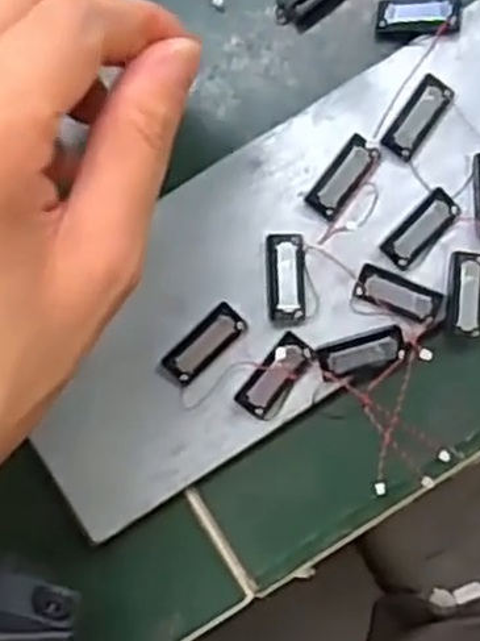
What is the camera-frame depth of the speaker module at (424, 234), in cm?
28.9
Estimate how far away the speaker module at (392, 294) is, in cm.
28.6
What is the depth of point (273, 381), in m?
0.280
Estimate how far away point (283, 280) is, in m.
0.284
